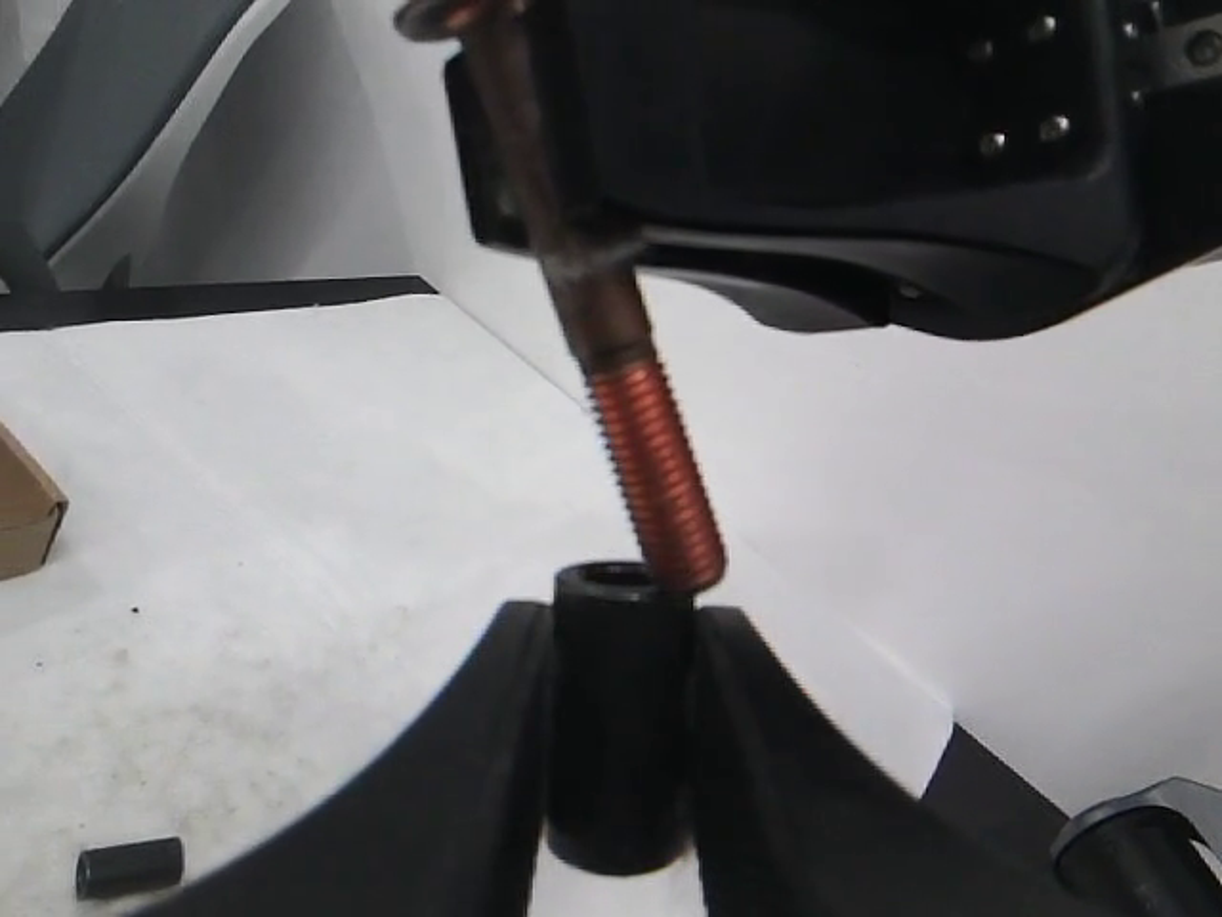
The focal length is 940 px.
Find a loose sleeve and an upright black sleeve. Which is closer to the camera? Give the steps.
Loose sleeve: at (132, 866), depth ≈ 34.9 cm
Upright black sleeve: at (619, 734), depth ≈ 10.5 cm
Depths: 10.5 < 34.9
Closer: upright black sleeve
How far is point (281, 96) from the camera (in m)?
0.986
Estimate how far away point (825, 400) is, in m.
0.741
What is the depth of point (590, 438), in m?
0.834
